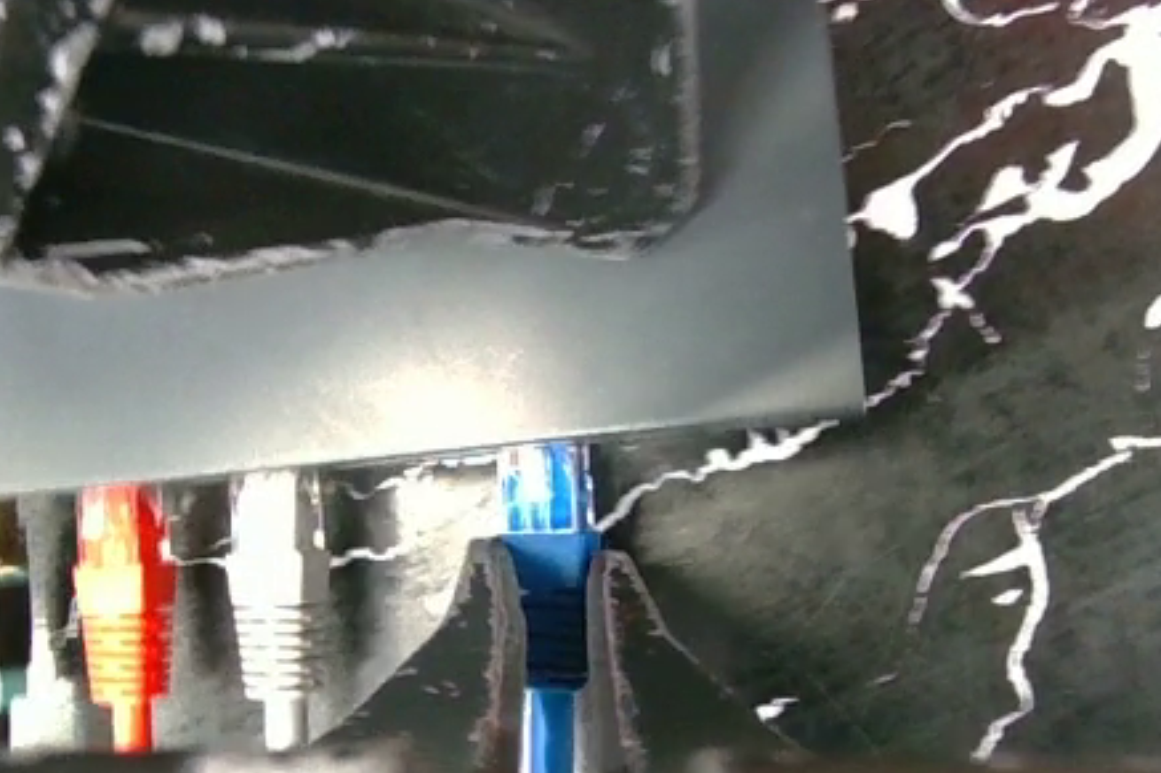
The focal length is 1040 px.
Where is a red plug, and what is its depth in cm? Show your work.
Position in the image: (126, 575)
Edge pixels: (83, 620), (168, 620)
Size in the image = 168 - 83 = 85 px
Real size ≈ 1.3 cm
Depth = focal length × real size / size in the image = 1040 × 1.3 / 85 = 15.9 cm
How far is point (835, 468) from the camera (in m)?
0.149
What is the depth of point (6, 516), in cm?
17.3
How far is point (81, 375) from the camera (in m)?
0.153
